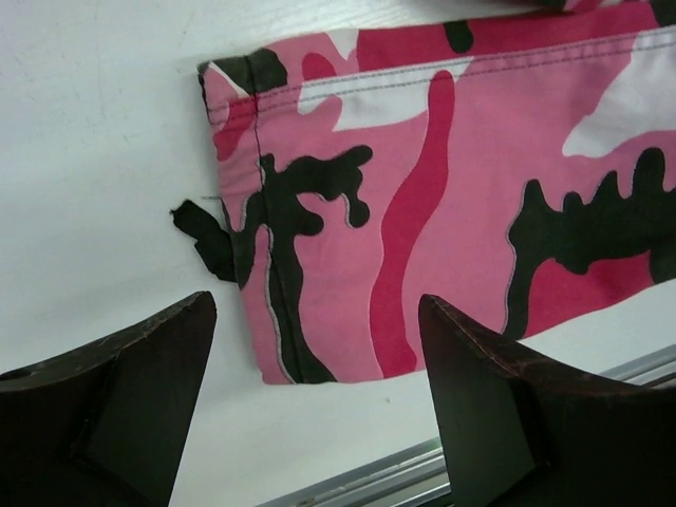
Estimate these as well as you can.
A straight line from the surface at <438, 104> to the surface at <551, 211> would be 9.6 centimeters long.
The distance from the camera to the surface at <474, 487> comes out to 9.2 centimeters.
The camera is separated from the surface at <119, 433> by 8.5 centimeters.
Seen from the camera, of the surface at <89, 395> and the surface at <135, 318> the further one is the surface at <135, 318>.
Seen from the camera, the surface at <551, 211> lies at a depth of 24.4 centimeters.
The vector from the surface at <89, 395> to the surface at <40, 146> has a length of 16.0 centimeters.
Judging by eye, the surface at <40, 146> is 18.6 centimeters from the camera.
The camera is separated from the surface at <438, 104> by 21.5 centimeters.
